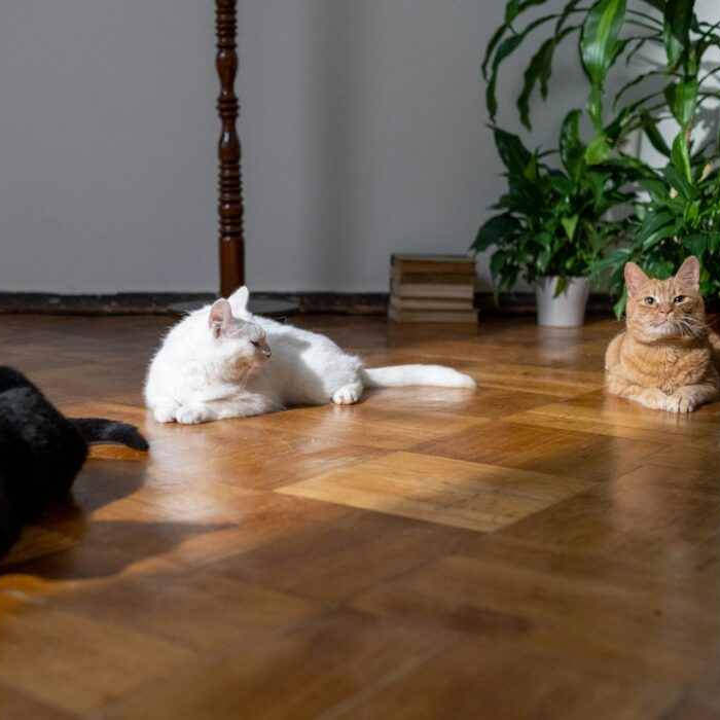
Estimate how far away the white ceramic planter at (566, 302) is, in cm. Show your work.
Edges: (535, 293), (589, 293)
Real span: about 19.8 cm
Apparent span = 589 - 535 = 54 px
Focal length: about 1050 px
Depth = focal length * real span / apparent span = 1050 * 19.8 / 54 = 385.0 cm
